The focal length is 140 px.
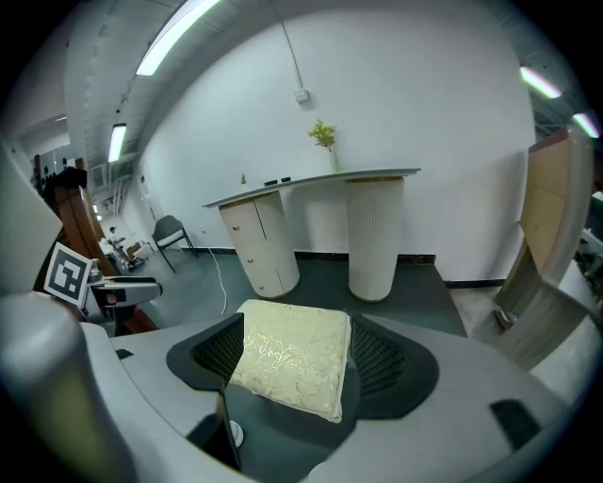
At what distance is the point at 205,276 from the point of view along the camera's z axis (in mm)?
1438

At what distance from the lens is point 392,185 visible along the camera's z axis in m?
0.475

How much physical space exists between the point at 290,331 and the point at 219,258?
1.773 m

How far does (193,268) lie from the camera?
1680mm

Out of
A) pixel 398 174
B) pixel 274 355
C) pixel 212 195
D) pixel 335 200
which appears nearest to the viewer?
pixel 274 355

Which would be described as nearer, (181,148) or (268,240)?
(268,240)

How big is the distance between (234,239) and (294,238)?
0.602 meters

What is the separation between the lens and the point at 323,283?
1.034 m

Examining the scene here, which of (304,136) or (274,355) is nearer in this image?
(274,355)

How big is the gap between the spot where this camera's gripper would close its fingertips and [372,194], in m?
0.565

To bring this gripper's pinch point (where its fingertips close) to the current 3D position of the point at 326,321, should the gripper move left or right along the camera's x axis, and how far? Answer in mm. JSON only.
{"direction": "right", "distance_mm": 75}

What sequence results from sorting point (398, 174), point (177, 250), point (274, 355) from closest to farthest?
point (274, 355), point (398, 174), point (177, 250)

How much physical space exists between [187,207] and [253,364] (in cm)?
215.3

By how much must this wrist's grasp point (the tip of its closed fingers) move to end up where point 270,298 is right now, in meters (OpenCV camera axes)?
(-0.201, 0.322, 0.875)

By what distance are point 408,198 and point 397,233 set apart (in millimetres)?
420

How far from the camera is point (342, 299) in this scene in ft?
2.862

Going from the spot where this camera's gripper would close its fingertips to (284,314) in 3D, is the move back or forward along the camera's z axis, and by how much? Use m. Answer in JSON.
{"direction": "forward", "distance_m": 0.274}

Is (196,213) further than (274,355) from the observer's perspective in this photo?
Yes

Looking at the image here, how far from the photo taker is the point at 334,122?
0.723 m

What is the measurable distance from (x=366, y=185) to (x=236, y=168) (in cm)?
111.8

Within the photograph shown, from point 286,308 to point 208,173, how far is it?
156.0 centimetres

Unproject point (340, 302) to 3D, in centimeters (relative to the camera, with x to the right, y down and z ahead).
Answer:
(26.0, 35.6, 85.7)

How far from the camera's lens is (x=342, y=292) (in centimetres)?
91.8

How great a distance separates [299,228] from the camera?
1215 millimetres

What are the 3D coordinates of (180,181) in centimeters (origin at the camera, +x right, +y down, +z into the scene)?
(-157.2, -85.6, 145.6)

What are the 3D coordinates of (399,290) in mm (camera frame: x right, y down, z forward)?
(655, 288, 811)

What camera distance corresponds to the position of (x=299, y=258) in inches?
54.16
